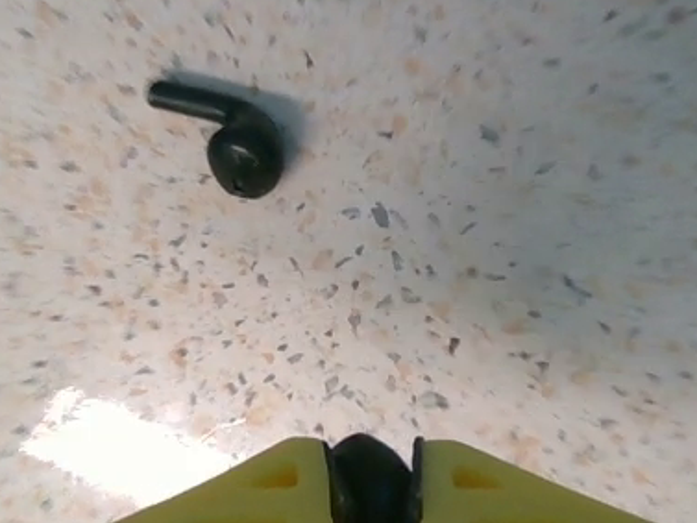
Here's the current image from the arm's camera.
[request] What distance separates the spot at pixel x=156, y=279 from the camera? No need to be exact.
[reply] 15 cm
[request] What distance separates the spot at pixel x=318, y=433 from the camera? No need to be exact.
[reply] 15 cm
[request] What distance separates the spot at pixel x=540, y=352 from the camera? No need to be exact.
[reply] 14 cm
